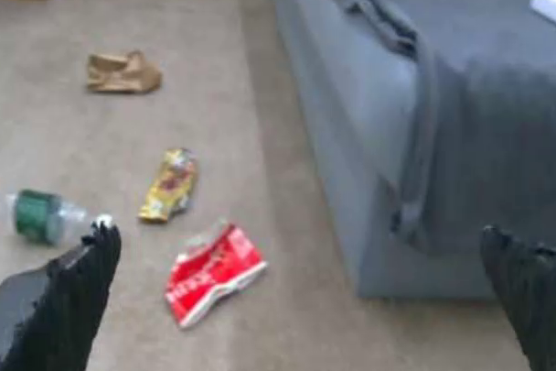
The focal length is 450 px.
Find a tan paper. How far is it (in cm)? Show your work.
Location: (124, 74)
Edges: (87, 71), (160, 71)
Size in pixels = 160 - 87 = 73 px
Physical size: about 17.7 cm
Distance from the camera = focal length * physical size / size in pixels = 450 * 17.7 / 73 = 109.1 cm
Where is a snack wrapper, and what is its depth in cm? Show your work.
Location: (221, 262)
Edges: (167, 300), (250, 241)
Size in pixels = sqrt((250 - 167)^2 + (300 - 241)^2) = 102 px
Physical size: about 15.5 cm
Distance from the camera = focal length * physical size / size in pixels = 450 * 15.5 / 102 = 68.4 cm
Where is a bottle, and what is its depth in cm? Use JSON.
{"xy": [45, 218], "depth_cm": 71.1}
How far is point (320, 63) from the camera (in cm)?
85.6
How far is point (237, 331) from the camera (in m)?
0.659
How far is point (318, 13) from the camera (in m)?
0.834
